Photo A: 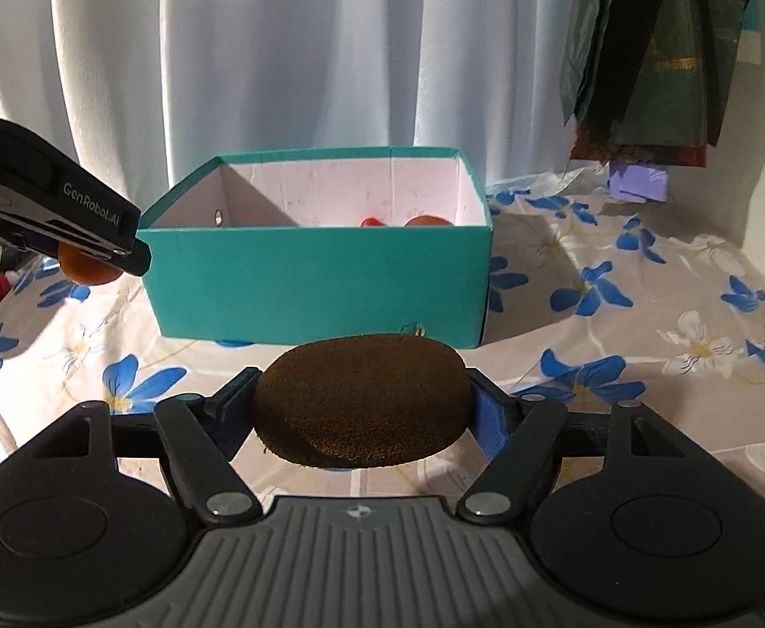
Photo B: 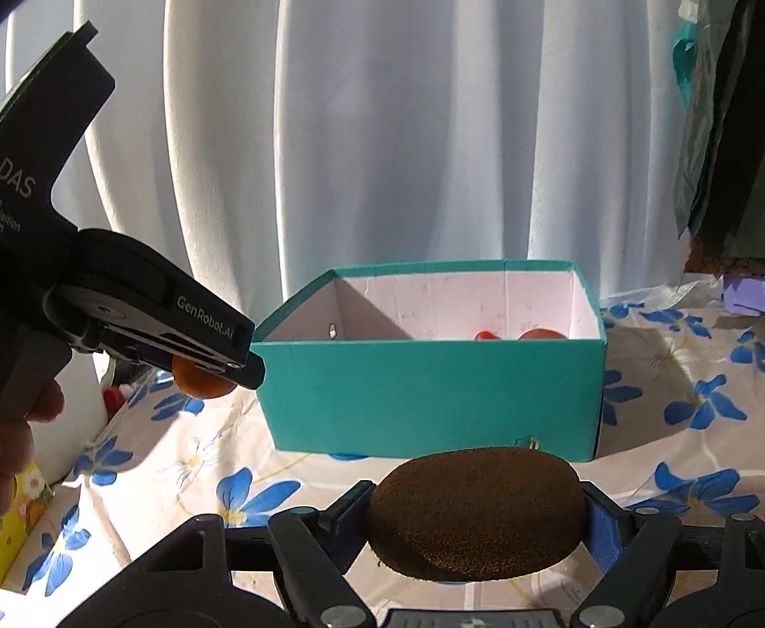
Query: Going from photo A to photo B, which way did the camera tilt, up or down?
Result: Up.
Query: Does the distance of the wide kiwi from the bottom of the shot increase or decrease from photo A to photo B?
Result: Decrease.
